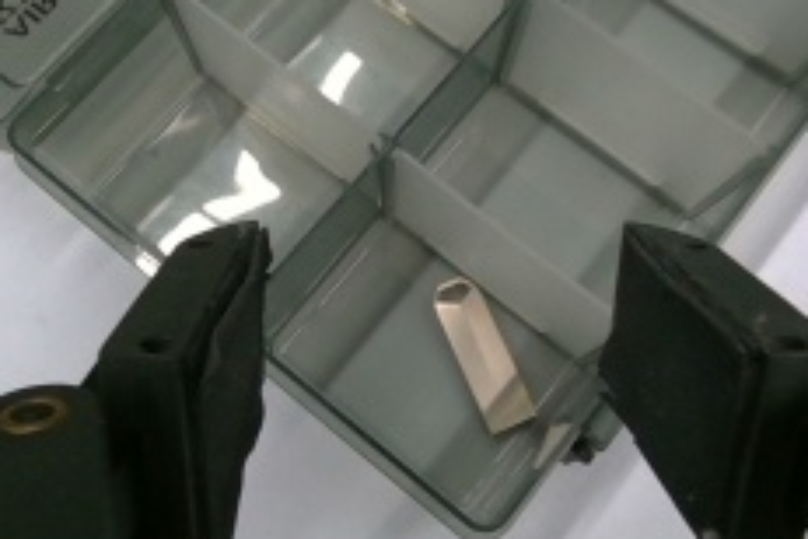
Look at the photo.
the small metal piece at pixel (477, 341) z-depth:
0.185 m
